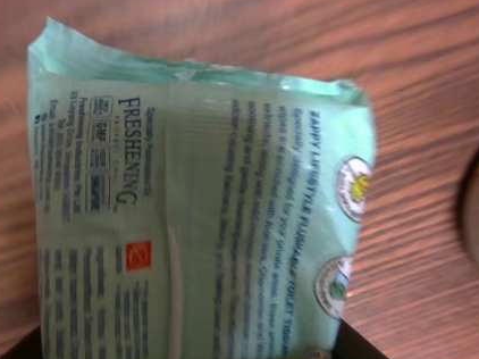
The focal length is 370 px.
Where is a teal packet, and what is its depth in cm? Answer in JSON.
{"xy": [203, 159], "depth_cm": 7.2}
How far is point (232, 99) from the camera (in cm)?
7.3
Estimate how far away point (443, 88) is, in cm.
11.9
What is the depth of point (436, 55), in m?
0.116
